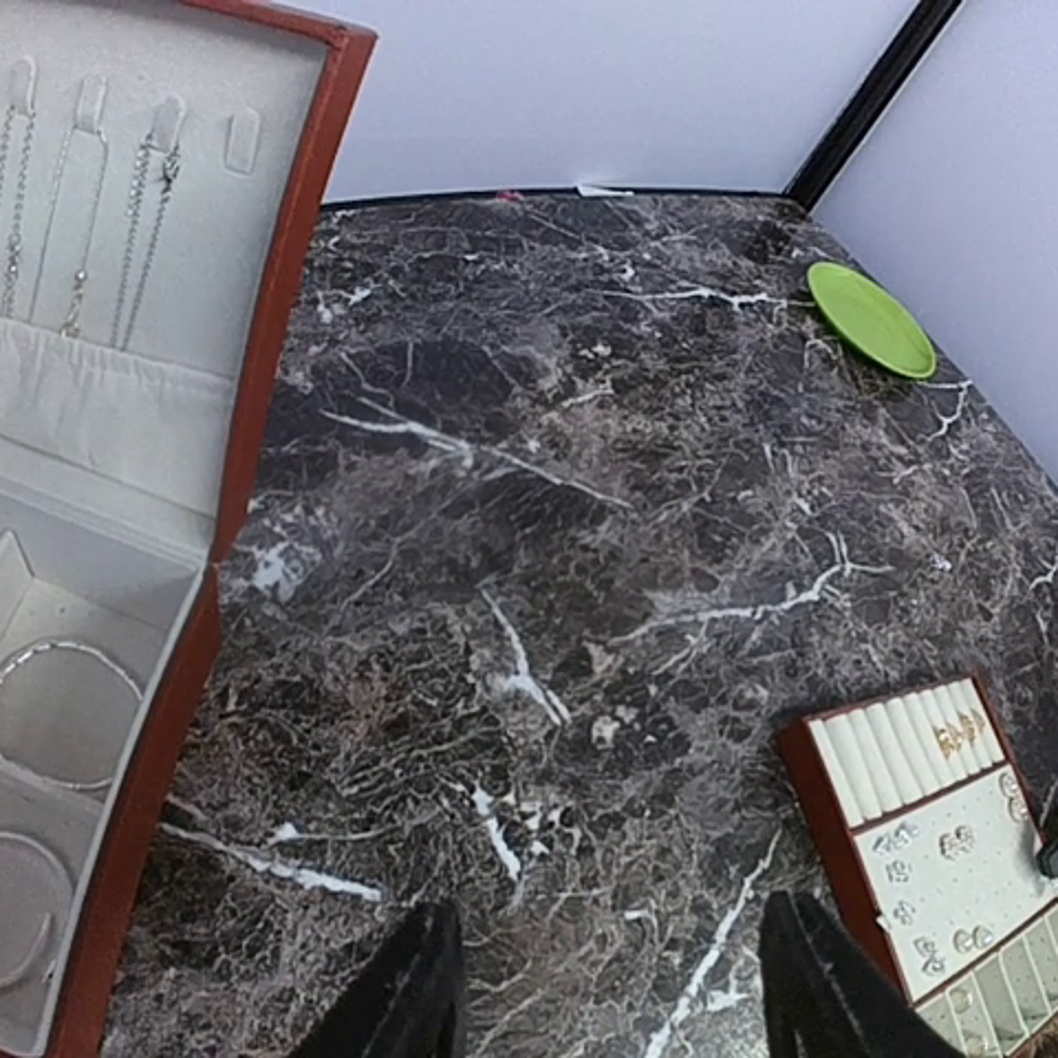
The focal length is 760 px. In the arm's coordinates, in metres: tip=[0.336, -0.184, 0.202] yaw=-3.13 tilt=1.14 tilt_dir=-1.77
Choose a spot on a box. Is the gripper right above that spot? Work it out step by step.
Box: pixel (124, 159)
Going straight down, the gripper lands at: (390, 990)
Error right in the image ~ -0.140 m
Error up in the image ~ 0.170 m
Image right, in the arm's axes = (cos(yaw), sin(yaw)) = (cos(-3.13), sin(-3.13)) = (-1.000, -0.012)
Image up, in the arm's axes = (-sin(yaw), cos(yaw)) = (0.012, -1.000)
Move = error right * image right + error up * image up = -0.140 * (-1.000, -0.012) + 0.170 * (0.012, -1.000) = (0.142, -0.168) m
Target = tip + move = (0.336, -0.184) + (0.142, -0.168) = (0.478, -0.352) m
Length of the move = sqrt(0.142**2 + (-0.168)**2) = 0.220 m
Lined up (within 0.02 m)? 0.220 >= 0.02, so no
